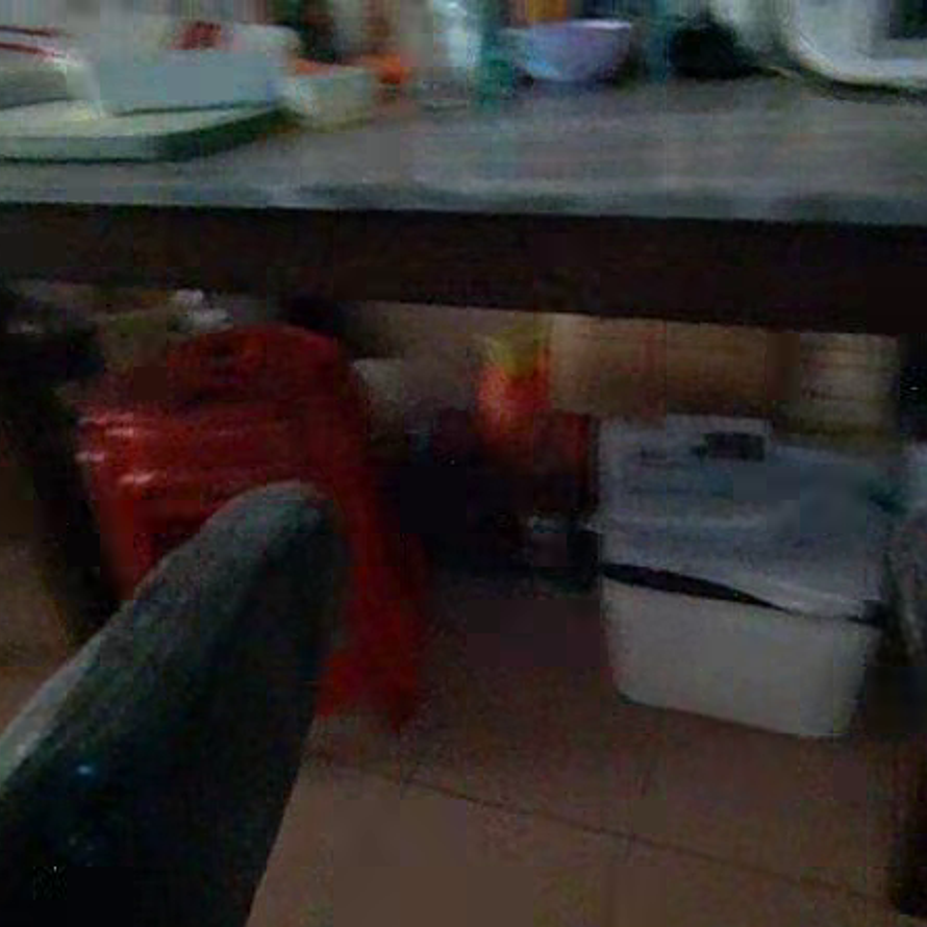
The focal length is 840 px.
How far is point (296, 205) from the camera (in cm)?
60.1
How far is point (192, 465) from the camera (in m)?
0.88
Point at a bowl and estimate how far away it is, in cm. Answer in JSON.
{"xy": [586, 51], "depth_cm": 94.4}
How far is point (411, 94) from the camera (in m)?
0.94
